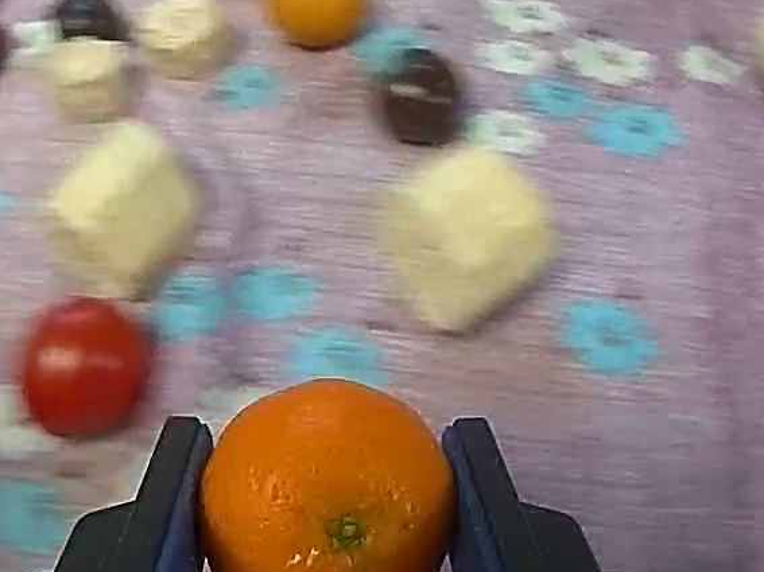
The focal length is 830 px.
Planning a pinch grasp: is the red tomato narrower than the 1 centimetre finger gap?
No.

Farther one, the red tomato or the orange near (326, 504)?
The red tomato.

